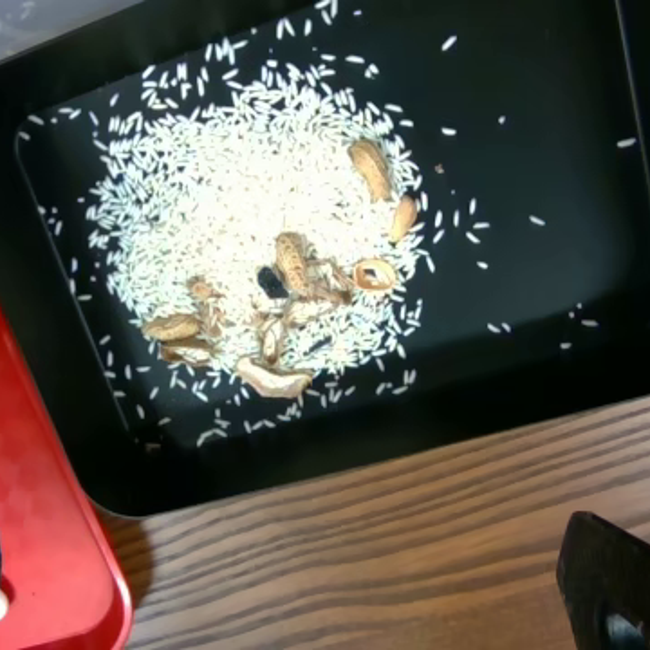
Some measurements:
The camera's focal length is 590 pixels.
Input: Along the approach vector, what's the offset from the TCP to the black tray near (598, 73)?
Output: 17.1 cm.
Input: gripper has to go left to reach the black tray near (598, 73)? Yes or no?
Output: No.
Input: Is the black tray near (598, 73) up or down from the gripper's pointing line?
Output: Up.
